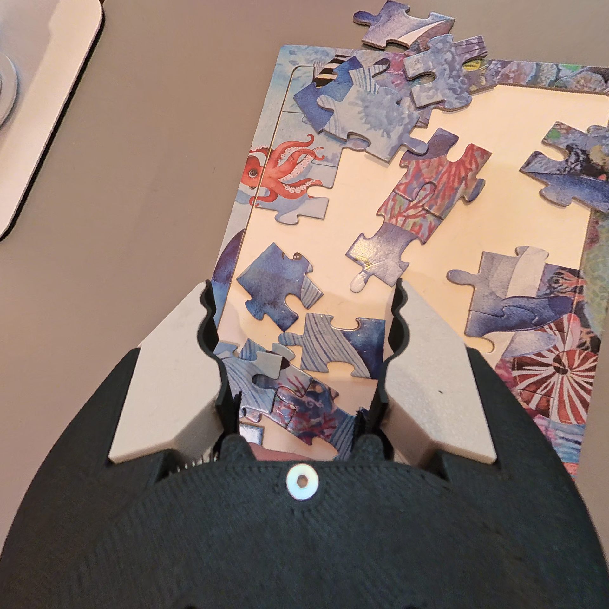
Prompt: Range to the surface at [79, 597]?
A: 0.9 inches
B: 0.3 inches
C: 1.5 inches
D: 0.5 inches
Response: C: 1.5 inches

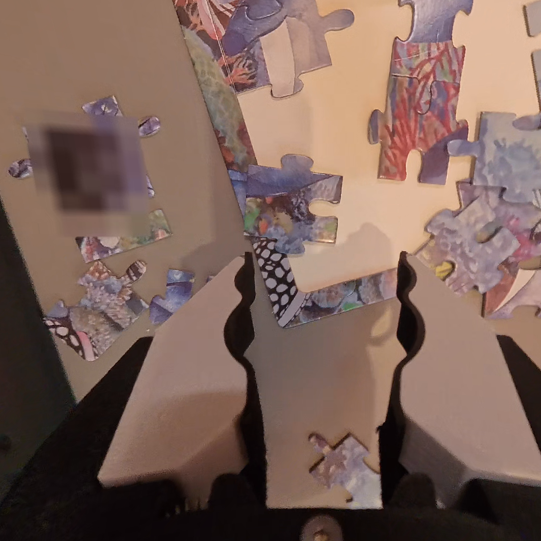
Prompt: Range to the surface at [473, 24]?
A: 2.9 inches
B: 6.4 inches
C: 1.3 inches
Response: B: 6.4 inches

